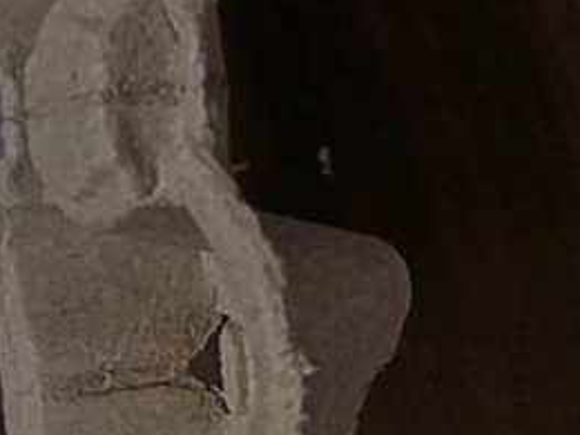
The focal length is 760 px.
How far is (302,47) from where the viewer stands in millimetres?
221

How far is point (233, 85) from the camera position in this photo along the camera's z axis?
0.734ft

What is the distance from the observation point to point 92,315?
0.484 ft

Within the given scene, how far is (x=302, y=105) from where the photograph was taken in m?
0.224

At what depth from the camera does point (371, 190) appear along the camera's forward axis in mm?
229

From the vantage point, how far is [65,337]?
0.146 metres

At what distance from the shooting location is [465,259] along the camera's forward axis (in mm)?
234

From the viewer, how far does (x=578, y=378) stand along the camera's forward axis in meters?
0.242

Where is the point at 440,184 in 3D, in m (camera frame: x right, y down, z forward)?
(0.046, -0.010, 0.229)

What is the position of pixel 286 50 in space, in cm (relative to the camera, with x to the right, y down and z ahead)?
(-0.1, -5.0, 22.1)

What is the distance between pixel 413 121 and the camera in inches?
8.87
